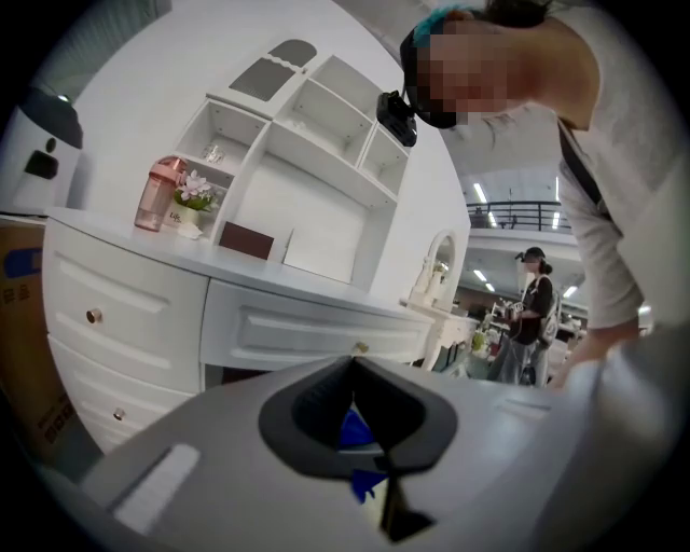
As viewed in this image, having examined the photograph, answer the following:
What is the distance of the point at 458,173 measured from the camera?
13.665 ft

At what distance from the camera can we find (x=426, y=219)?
1.364 metres

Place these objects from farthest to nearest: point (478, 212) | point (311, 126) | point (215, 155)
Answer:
point (478, 212), point (311, 126), point (215, 155)

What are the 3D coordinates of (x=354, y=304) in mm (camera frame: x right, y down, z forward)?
(12, 59, 327)

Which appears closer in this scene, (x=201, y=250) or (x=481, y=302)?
(x=201, y=250)

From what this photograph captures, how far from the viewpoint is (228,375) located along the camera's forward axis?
0.721 m

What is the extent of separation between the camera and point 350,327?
1.101 ft

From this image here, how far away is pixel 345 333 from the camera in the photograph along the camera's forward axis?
1.087ft

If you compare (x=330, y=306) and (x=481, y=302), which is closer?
(x=330, y=306)

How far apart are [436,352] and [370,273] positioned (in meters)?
0.752

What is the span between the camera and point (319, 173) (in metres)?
0.764

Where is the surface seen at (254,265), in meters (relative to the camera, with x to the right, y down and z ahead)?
(-0.228, -0.024, 0.364)

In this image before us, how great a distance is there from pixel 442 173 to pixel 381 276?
136.1 cm

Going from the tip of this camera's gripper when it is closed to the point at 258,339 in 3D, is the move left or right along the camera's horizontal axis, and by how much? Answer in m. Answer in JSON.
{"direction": "left", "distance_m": 0.158}

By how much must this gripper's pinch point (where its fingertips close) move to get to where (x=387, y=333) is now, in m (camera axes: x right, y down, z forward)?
(0.094, 0.098, 0.293)

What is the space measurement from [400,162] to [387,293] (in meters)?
0.937

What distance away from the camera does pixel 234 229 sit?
55.0 centimetres

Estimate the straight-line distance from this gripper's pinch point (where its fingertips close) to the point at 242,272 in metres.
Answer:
0.218

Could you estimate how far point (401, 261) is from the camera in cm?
127.1

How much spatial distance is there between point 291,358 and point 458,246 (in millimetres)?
2164

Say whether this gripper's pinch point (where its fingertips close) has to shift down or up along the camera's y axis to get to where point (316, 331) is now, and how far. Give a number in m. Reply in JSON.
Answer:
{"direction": "down", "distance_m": 0.052}

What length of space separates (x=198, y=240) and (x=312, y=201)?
1.928 feet

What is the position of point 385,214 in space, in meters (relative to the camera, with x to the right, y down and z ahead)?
(0.212, -0.354, 0.887)

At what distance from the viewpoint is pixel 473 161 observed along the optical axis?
363.6 centimetres

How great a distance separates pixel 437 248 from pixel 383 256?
0.933 meters

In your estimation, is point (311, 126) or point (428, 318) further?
point (311, 126)

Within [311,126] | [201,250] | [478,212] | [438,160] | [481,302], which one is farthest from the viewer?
[481,302]
